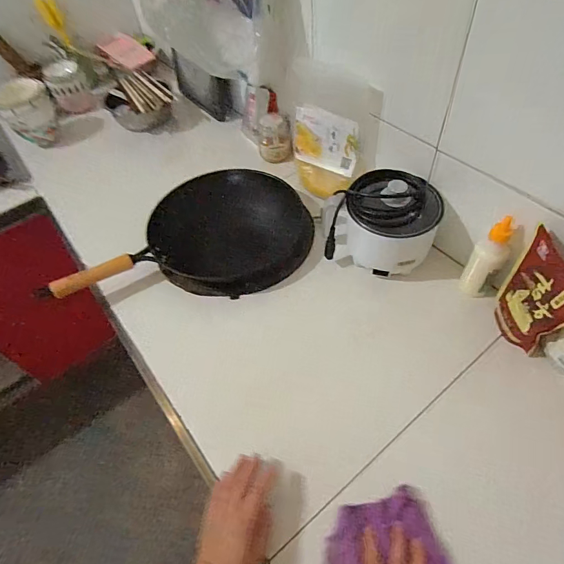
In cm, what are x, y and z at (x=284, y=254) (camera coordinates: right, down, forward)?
(0.6, -5.9, 79.5)

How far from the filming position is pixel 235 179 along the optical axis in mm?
860

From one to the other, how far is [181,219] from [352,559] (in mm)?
670

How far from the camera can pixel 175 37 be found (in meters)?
0.789

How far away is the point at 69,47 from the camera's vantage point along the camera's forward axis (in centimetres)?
127.4

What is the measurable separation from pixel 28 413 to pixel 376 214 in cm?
134.3

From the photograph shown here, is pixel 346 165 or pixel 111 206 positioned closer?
pixel 346 165

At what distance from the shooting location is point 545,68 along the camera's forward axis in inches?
20.13

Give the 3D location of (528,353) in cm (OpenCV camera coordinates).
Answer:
(41.5, 11.8, 63.0)

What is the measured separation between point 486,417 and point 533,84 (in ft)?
1.935

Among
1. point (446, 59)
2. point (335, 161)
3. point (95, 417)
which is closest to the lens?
point (446, 59)

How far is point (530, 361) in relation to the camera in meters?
0.700

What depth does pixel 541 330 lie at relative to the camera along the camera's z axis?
0.576 m

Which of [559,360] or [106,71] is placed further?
[106,71]

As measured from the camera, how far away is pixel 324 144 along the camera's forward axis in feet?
2.778

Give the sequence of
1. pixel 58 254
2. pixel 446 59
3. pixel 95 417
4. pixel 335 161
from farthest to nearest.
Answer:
pixel 95 417 > pixel 58 254 > pixel 335 161 > pixel 446 59

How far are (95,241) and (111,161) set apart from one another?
0.257m

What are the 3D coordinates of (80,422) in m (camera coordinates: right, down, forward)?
(-0.666, 0.463, 1.303)

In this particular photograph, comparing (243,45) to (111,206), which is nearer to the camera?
(243,45)

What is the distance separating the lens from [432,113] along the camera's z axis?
0.630m

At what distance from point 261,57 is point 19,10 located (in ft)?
3.377

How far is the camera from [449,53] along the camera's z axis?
0.555 m

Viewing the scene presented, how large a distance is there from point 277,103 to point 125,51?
75.6 centimetres
